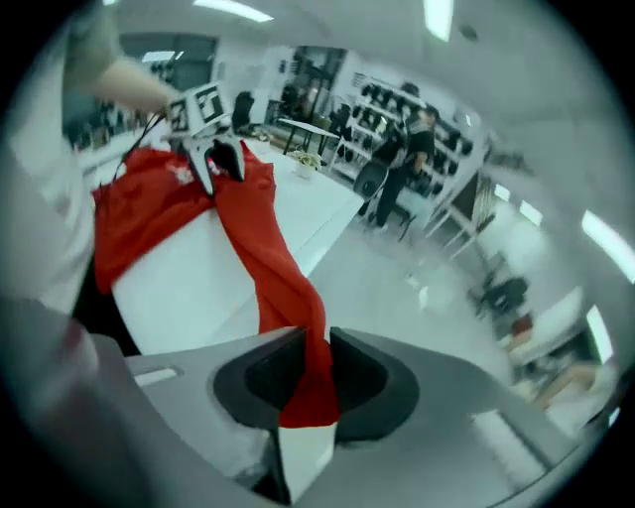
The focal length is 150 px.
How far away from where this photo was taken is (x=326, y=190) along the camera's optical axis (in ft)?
1.42

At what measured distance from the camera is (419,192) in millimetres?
1721

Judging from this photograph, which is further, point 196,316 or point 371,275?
point 371,275

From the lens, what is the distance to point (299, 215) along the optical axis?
316 mm

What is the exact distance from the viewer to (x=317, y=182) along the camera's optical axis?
45.3 cm

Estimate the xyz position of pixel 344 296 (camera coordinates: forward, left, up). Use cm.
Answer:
(119.8, -23.1, -34.5)

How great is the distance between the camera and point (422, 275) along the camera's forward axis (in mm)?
1819

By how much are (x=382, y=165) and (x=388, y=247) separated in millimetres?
1023

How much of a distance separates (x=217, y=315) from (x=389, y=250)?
2.00 m

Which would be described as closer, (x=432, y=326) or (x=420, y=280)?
(x=432, y=326)

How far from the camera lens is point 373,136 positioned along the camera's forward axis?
2.10m

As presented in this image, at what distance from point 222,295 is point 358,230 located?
1.83 meters

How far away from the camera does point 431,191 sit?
64.85 inches

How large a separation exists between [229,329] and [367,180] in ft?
5.70

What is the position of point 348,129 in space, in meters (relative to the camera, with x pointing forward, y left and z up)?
(2.192, -0.571, 2.228)

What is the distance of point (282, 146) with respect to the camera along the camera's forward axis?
2871 mm

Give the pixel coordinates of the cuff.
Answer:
[304, 402]

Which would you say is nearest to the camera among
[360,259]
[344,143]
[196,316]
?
[196,316]
